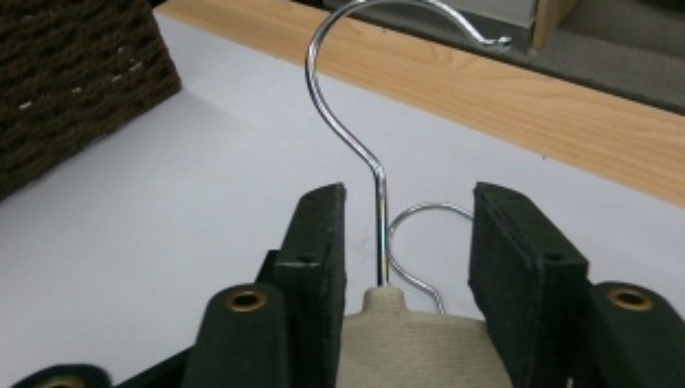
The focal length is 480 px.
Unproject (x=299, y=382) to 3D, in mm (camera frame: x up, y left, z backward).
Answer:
(-31, 7, -79)

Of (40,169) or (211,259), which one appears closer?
(211,259)

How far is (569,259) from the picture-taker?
7.2 cm

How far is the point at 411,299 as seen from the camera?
204mm

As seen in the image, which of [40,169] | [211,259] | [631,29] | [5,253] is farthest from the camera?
[631,29]

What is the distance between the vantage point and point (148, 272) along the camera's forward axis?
233 millimetres

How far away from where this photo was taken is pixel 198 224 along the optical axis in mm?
250

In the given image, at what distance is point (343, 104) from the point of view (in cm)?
30.1

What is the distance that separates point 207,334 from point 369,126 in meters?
0.231

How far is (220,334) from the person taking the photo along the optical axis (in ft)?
0.209

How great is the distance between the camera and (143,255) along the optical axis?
24.2 cm

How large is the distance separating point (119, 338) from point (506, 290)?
0.185 metres

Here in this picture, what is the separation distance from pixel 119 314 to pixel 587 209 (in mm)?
222

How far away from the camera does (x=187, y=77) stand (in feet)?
1.136

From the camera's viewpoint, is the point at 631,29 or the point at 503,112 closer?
the point at 503,112

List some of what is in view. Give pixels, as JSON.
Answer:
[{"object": "wire hook", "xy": [312, 71]}]

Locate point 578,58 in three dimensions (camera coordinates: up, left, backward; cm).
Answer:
(38.0, -66.1, -129.0)

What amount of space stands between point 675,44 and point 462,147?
138.6cm
